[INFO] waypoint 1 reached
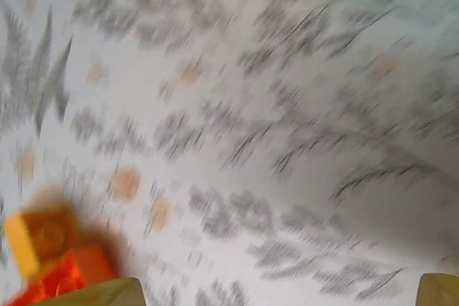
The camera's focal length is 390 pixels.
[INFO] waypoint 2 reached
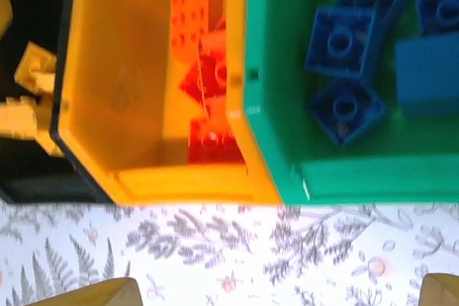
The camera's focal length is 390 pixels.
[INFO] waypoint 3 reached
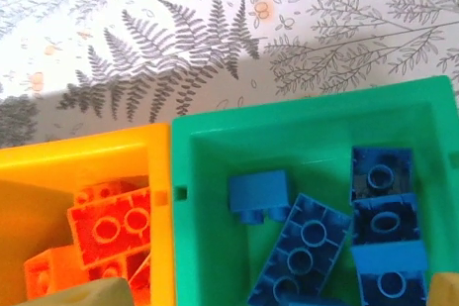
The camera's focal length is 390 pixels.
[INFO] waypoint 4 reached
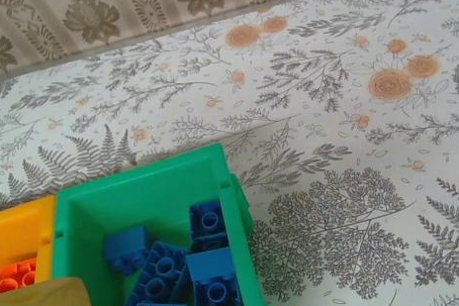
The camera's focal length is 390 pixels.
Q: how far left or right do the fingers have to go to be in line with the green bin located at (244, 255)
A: 1.8 centimetres to the left
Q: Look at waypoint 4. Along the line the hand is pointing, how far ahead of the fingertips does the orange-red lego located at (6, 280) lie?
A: 14.1 centimetres
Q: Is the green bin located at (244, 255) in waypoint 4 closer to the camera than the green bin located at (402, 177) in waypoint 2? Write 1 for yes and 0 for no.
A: 0
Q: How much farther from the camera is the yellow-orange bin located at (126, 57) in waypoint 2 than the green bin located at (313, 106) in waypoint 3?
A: 9.8 centimetres
